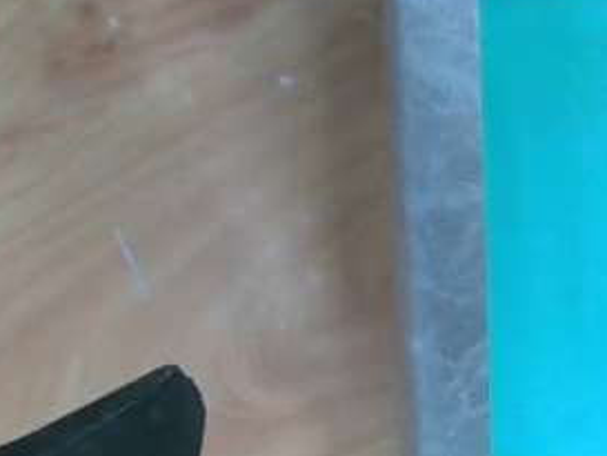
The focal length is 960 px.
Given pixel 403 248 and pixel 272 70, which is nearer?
pixel 403 248

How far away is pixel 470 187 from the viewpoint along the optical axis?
197 mm

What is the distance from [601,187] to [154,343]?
142mm

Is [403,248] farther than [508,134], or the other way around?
[508,134]

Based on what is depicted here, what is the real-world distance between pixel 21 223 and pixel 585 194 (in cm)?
16.6

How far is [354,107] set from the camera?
0.281m

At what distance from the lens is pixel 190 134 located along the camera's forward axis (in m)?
0.289

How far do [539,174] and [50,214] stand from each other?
144mm

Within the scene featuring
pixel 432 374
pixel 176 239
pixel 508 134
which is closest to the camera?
pixel 432 374

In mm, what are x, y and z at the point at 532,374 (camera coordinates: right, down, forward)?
(69, 44, 283)

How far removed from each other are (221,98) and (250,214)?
0.034m

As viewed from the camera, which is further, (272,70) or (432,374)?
(272,70)

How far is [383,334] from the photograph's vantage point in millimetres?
291

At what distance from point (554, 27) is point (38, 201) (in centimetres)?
15.8

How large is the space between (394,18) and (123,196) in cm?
12.5

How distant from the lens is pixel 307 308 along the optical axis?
0.959 feet

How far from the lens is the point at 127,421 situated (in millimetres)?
123

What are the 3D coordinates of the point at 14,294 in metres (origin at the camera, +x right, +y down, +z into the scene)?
(-0.084, 0.020, 0.304)

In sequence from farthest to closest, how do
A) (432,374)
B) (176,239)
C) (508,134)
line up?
1. (176,239)
2. (508,134)
3. (432,374)

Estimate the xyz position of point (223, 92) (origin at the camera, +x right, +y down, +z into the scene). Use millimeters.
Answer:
(-22, -39, 286)

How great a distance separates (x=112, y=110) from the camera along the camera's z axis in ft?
0.955

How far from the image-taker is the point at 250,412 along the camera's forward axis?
300mm

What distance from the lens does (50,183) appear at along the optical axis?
29.7 cm
